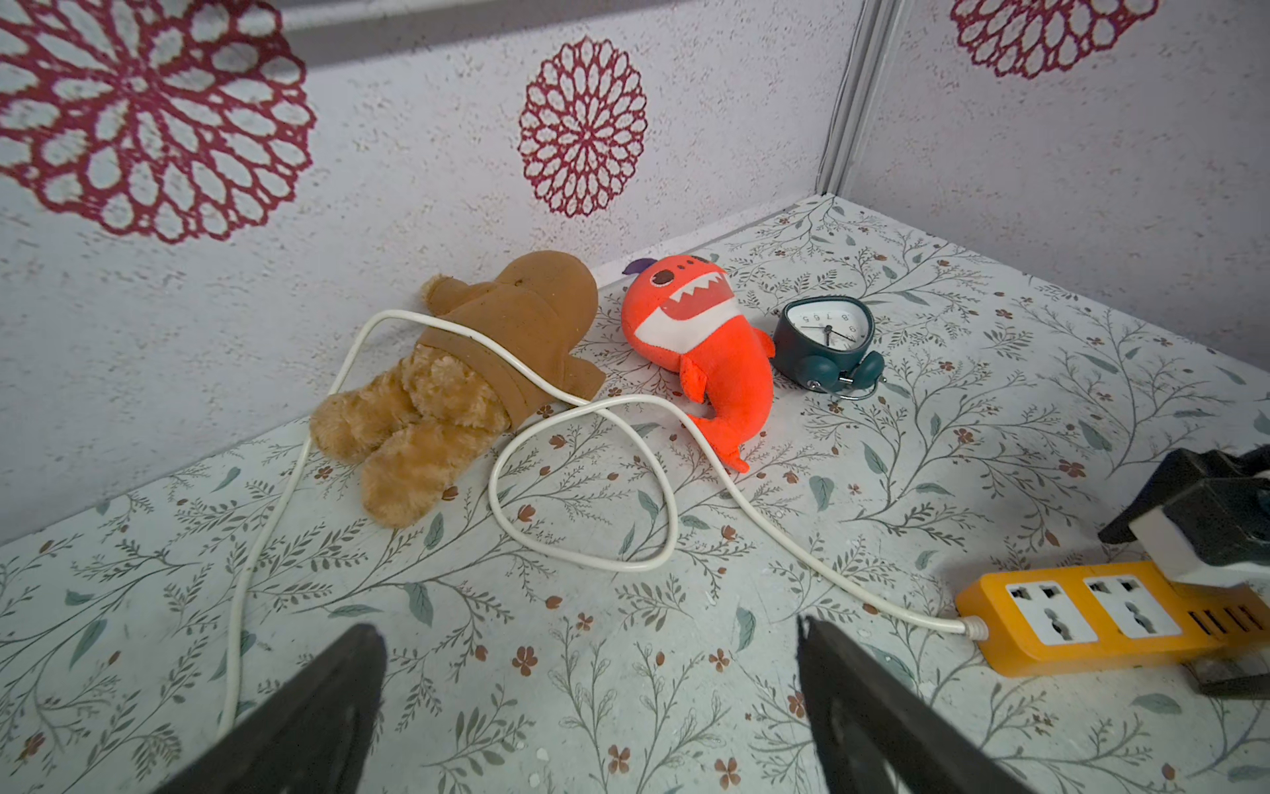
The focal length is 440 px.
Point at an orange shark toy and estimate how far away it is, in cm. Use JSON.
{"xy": [715, 352], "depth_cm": 40.3}
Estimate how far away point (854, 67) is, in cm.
65.8
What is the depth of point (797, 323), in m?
0.434
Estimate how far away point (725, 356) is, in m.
0.400
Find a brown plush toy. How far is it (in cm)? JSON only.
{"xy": [482, 372], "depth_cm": 36.4}
